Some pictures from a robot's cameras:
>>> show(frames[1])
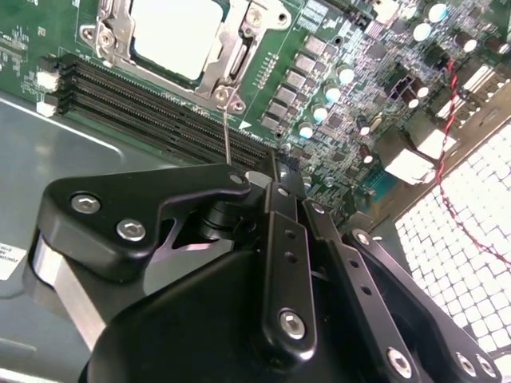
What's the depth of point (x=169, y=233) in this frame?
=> It's 10 centimeters away.
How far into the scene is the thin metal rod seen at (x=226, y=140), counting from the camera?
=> It's roughly 21 centimeters from the lens.
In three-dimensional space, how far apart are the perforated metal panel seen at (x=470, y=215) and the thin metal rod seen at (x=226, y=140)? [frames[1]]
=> About 14 centimeters apart.
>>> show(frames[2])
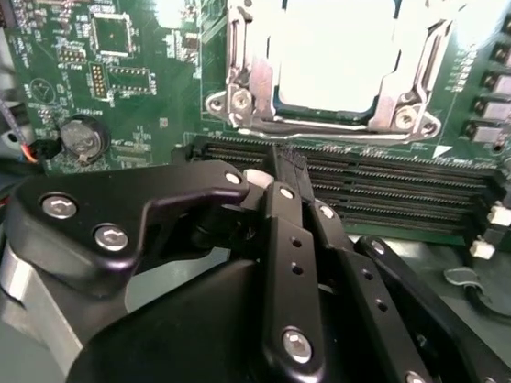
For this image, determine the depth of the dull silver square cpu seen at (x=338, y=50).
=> Approximately 14 centimeters.
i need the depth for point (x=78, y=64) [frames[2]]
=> 16 centimeters.
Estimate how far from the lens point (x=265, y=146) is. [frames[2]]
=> It's about 17 centimeters away.
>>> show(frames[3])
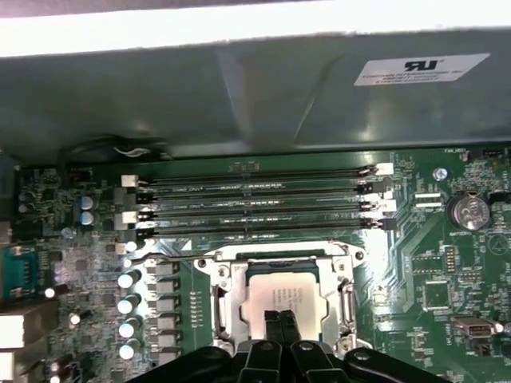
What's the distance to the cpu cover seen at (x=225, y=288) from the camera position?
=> Looks like 19 centimeters.
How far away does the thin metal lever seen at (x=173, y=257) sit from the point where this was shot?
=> About 19 centimeters.
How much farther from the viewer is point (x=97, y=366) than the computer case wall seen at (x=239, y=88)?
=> Something like 9 centimeters.
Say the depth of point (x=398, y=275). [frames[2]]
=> It's about 11 centimeters away.
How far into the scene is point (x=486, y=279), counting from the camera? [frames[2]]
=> I'd estimate 18 centimeters.
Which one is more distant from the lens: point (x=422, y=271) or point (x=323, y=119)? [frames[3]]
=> That would be point (x=422, y=271).
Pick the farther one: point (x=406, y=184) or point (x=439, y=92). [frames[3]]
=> I'd go with point (x=406, y=184).
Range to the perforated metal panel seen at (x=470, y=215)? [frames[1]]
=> Depth: 15 centimeters.
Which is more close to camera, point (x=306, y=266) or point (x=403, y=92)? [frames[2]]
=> Point (x=306, y=266) is closest.
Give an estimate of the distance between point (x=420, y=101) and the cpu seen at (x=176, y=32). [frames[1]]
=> Roughly 14 centimeters.
